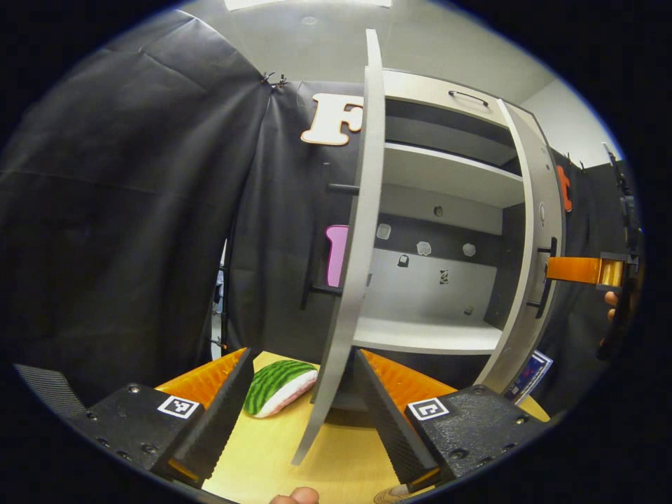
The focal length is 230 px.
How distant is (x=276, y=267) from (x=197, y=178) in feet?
1.371

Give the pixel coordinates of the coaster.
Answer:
(390, 495)

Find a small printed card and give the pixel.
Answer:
(529, 374)

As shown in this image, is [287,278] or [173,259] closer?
[173,259]

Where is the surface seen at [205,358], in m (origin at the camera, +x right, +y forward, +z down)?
(-0.449, 0.609, 0.430)

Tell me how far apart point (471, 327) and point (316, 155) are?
781 millimetres

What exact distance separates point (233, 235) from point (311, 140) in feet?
1.513

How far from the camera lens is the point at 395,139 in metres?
0.631

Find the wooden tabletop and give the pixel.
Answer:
(281, 455)

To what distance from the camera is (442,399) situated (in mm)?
68

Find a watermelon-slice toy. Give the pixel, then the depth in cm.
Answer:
(279, 386), 42.4 cm

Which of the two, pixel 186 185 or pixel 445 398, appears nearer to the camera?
pixel 445 398

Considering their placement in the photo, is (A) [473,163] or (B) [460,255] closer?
(A) [473,163]

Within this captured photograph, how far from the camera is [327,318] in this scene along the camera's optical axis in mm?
724

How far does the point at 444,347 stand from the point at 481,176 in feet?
1.434

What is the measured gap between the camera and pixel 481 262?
61.1cm

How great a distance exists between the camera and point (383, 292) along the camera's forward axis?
0.657m

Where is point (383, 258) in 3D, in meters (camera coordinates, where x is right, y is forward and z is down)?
(0.141, 0.653, 0.022)

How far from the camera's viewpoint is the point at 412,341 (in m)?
0.396

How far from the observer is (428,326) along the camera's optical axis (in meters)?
0.511

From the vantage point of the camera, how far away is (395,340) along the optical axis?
1.288ft
